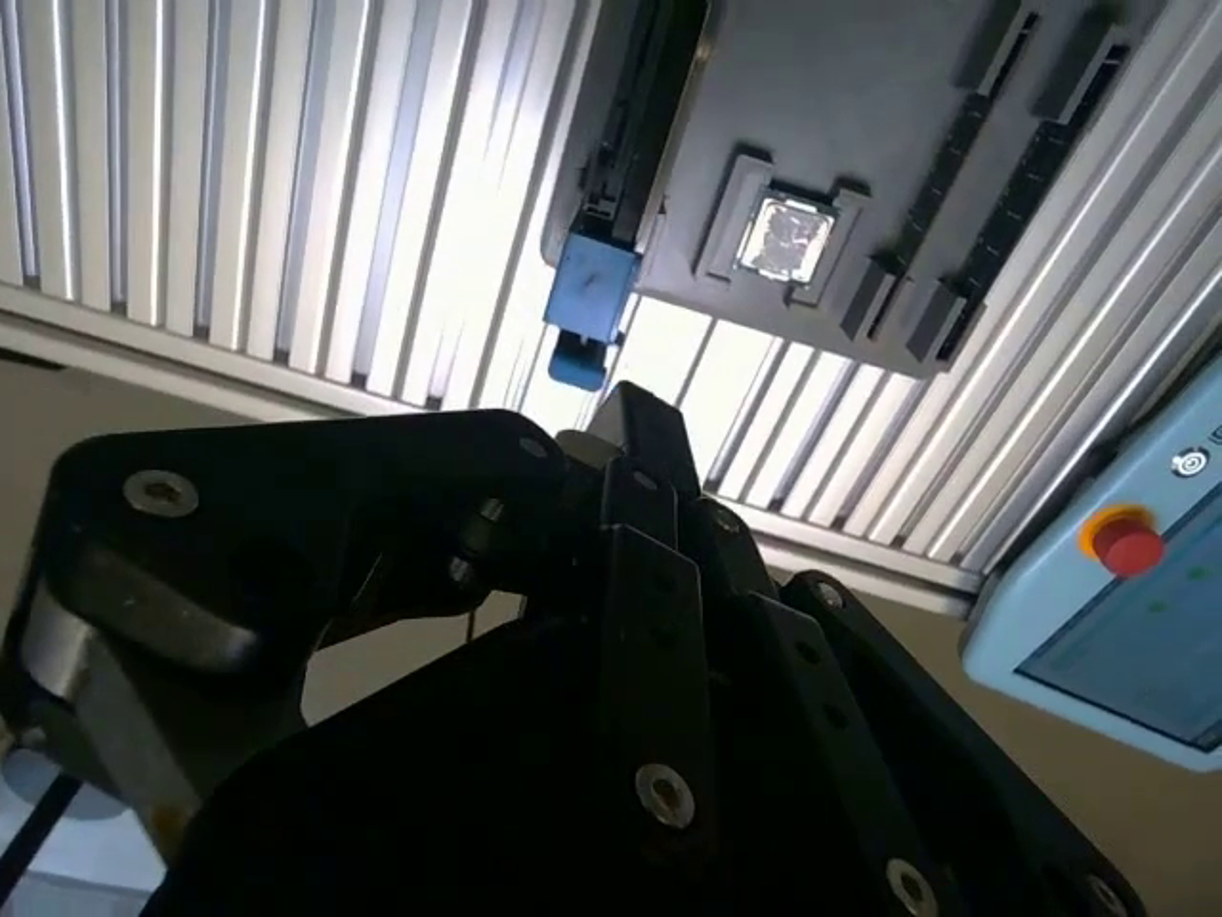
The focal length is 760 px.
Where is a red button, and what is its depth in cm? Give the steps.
Location: (1127, 543)
Endpoints: (1107, 567), (1149, 525)
Size in pixels = sqrt((1149 - 1107)^2 + (567 - 525)^2) = 59 px
True size: about 2.9 cm
Distance = focal length * true size / size in pixels = 760 * 2.9 / 59 = 37.4 cm
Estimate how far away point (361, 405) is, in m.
0.40
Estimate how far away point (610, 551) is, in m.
0.09
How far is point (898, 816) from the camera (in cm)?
7.1
